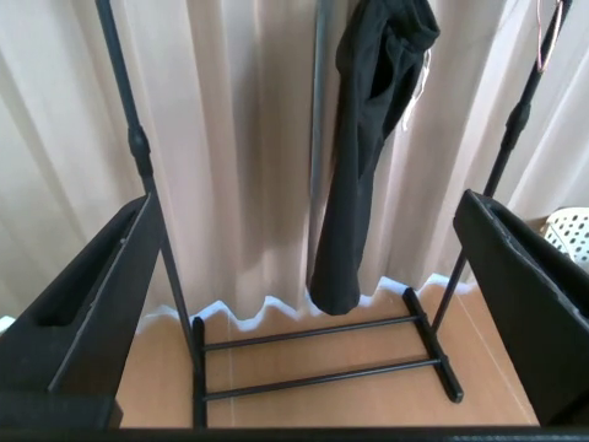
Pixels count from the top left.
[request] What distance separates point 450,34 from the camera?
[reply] Its depth is about 89.8 centimeters.
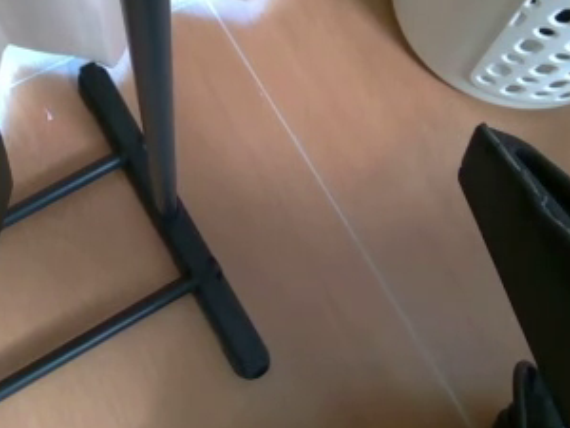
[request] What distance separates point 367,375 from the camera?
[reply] Its depth is about 72.3 centimeters.
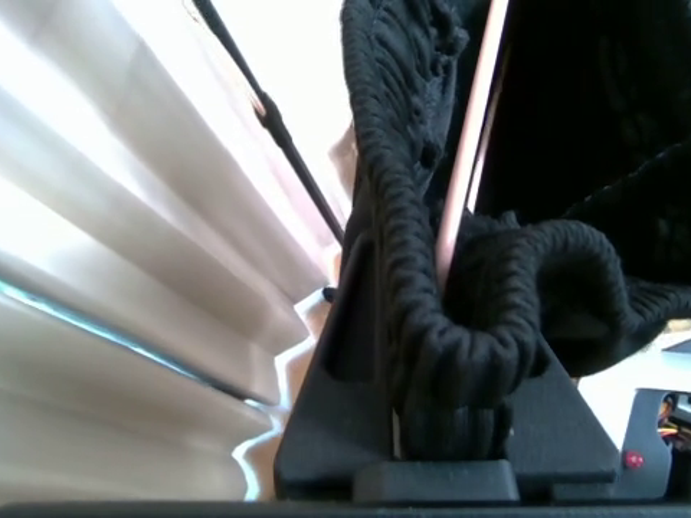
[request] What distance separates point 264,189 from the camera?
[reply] Its depth is about 105.3 centimeters.
